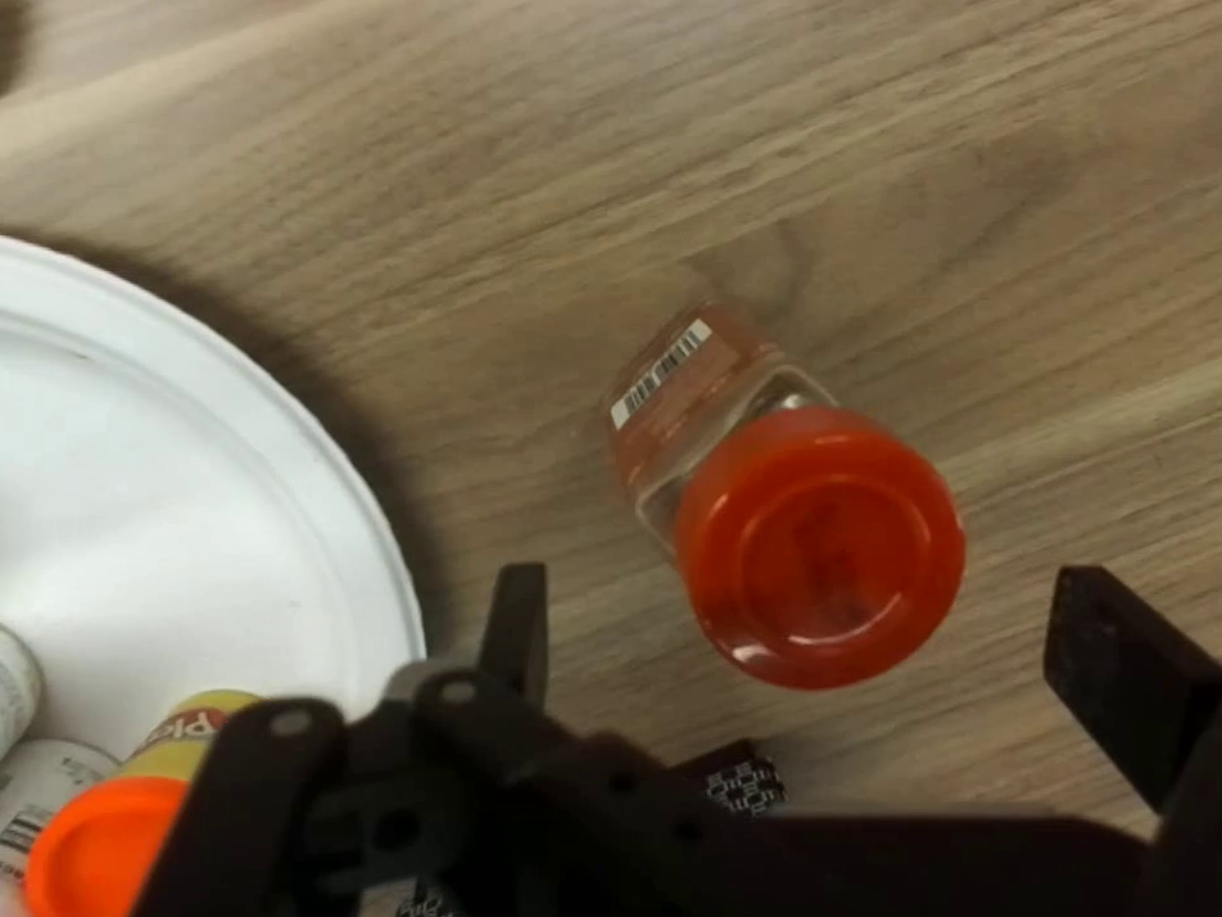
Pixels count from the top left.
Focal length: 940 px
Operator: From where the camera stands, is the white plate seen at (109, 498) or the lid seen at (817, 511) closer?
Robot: The lid is closer to the camera.
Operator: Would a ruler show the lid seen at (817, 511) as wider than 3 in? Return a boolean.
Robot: false
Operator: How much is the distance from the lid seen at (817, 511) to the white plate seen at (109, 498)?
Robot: Just about 18.7 cm.
